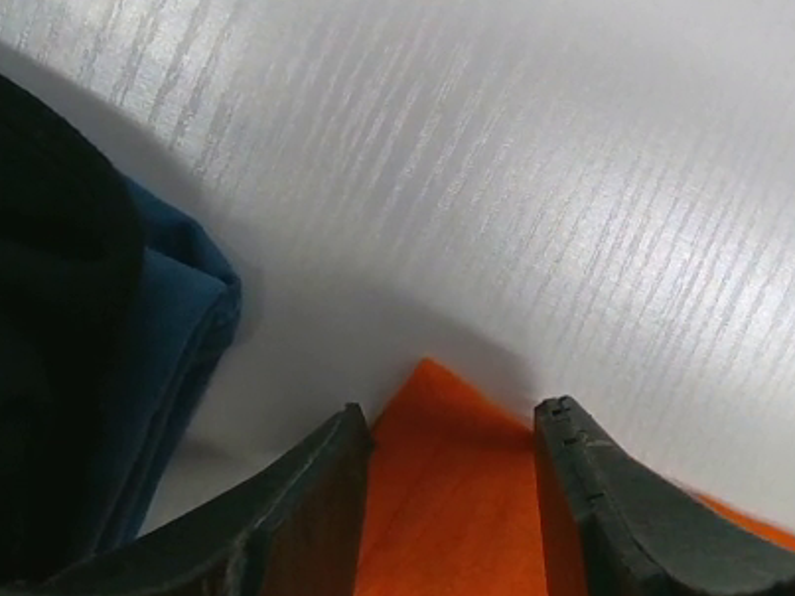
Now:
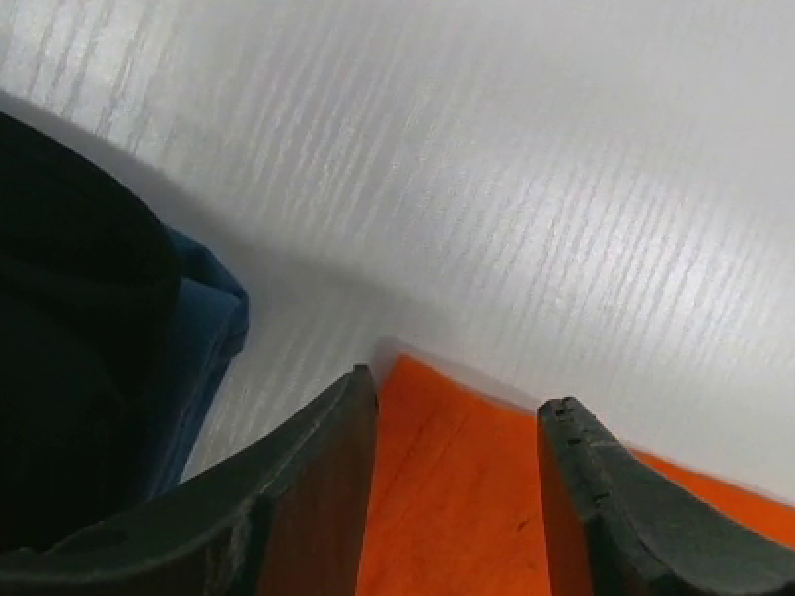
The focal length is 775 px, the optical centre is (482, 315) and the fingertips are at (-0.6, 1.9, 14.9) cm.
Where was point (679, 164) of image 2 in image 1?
[763, 157]
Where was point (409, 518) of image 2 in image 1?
[419, 549]
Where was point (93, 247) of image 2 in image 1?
[44, 209]
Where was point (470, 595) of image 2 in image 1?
out of view
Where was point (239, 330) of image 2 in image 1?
[226, 320]
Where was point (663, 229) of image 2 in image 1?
[740, 234]
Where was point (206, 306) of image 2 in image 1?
[181, 289]
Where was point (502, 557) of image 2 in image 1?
out of view
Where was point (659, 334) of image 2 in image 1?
[727, 357]
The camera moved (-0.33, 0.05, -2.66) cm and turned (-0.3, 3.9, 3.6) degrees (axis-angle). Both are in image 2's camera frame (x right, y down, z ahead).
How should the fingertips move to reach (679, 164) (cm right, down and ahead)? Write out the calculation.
Match in image 1: (763, 157)
Lens distortion: small
With the camera's turn undone = (763, 157) rotated by (0.3, -3.9, -3.6) degrees = (695, 141)
Shift in y = 141 - 164 = -23 px
Pixels from centre = 141 - 315 = -174 px
Depth = (focal length × move down - pixels from centre × move ahead) / shift = (775 × 0.05 - (-174) × (-2.66)) / (-23) = (38.75 - 462.84) / (-23) = -424.09 / (-23) = 18.4 cm
Right of the camera = (x - centre x) × depth / focal length = (679 - 482) × 18.4 / 775 = 4.7 cm
Down from the camera = (y - centre y) × depth / focal length = (164 - 315) × 18.4 / 775 = -3.6 cm
From the fingertips = (right, down, depth) - fingertips = (4.7, -3.6, 18.4) - (-0.6, 1.9, 14.9) = (5.3, -5.5, 3.5) cm
Is that point where the fingertips would close? no
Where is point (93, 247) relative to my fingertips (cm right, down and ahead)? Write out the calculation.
Match in image 1: (44, 209)
Lens distortion: small
With the camera's turn undone = (44, 209) rotated by (0.3, -3.9, -3.6) degrees = (-35, 231)
Shift in x = -35 - 93 = -128 px
Pixels from centre = -35 - 482 = -517 px
Depth = (focal length × move right - pixels from centre × move ahead) / shift = (775 × (-0.33) - (-517) × (-2.66)) / (-128) = (-255.75 - 1375.22) / (-128) = -1630.97 / (-128) = 12.7 cm
Right of the camera = (x - centre x) × depth / focal length = (93 - 482) × 12.7 / 775 = -6.4 cm
Down from the camera = (y - centre y) × depth / focal length = (247 - 315) × 12.7 / 775 = -1.1 cm
From the fingertips = (right, down, depth) - fingertips = (-6.4, -1.1, 12.7) - (-0.6, 1.9, 14.9) = (-5.8, -3.0, -2.2) cm
Is that point where the fingertips would close? no
